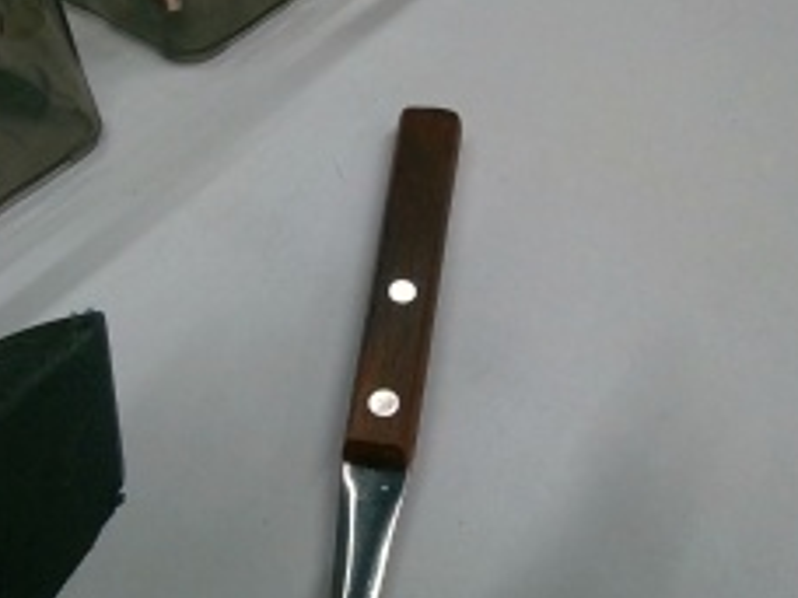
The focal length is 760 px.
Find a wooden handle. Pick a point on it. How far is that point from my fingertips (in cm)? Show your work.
Where the fingertips would meet: pixel (481, 340), depth ≈ 11.4 cm
Wooden handle: pixel (425, 169), depth ≈ 18.4 cm
Forward = object depth - fingertip depth = 18.4 - 11.4 = 7.0 cm
Right of the fingertips ≈ -0.7 cm
Down from the fingertips ≈ -3.7 cm
Total distance = √(forward² + right² + down²) = √(7.0² + (-0.7)² + (-3.7)²) = 7.9 cm
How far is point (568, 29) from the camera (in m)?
0.239
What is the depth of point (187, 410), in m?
0.154
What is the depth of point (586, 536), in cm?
14.3
